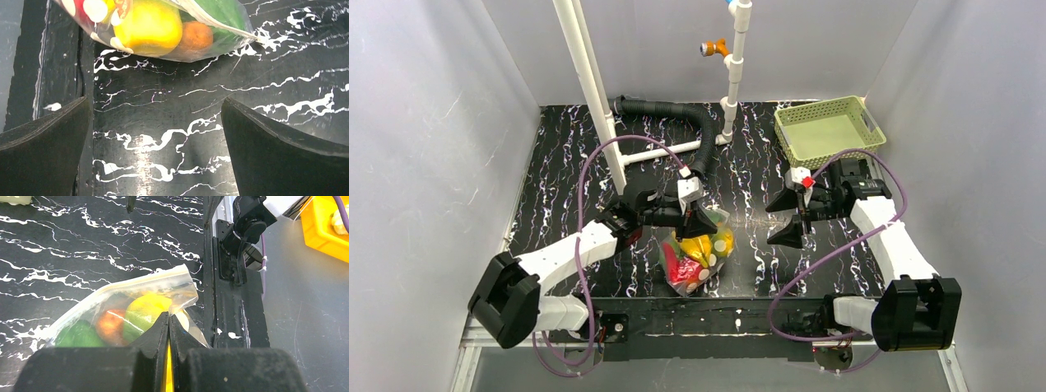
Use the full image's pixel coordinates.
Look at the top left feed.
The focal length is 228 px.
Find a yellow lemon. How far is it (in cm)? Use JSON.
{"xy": [150, 25], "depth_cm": 22.0}
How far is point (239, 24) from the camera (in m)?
0.265
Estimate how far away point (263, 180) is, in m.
0.090
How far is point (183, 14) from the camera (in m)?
0.223
